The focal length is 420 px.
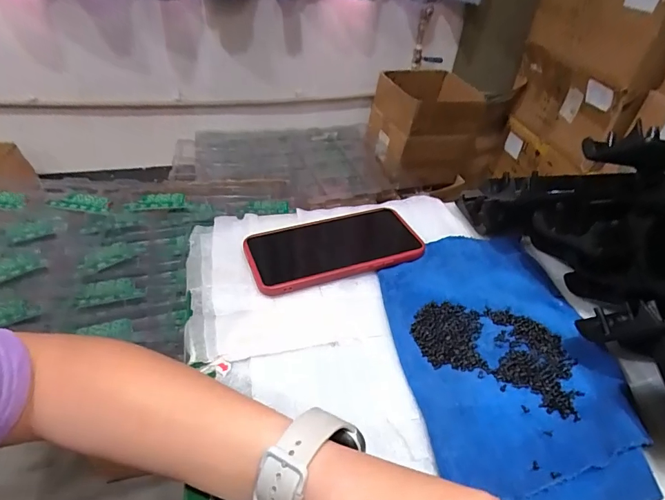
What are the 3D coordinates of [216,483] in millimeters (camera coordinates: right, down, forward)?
(-61, 123, 223)

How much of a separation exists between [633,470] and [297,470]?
0.223 metres

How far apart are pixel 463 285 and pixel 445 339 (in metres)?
0.068

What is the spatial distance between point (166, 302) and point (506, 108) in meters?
1.473

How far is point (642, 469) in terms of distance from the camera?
0.266 metres

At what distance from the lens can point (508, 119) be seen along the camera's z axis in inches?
66.38

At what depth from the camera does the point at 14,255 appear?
755mm

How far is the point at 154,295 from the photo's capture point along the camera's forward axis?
0.711 meters

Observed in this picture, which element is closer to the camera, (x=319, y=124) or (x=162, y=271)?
(x=162, y=271)

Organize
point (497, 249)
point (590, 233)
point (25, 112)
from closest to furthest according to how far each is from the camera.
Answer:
point (590, 233) < point (497, 249) < point (25, 112)

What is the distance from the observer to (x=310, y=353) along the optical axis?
1.080 ft

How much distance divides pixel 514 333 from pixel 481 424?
3.61 inches

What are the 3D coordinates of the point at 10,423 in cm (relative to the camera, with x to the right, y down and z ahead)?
(-19.5, 10.5, 25.5)

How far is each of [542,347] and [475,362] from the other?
0.060 meters

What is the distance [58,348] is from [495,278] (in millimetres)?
358

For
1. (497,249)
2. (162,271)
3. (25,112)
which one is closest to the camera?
(497,249)

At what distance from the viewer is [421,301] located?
36.7 centimetres

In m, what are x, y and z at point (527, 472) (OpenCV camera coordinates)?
(0.123, 0.141, 0.266)

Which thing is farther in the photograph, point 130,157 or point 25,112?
point 130,157

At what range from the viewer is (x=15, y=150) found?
4.539 ft

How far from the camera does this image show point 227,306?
14.17 inches

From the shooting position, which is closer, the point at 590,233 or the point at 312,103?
the point at 590,233

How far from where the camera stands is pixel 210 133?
155.7cm
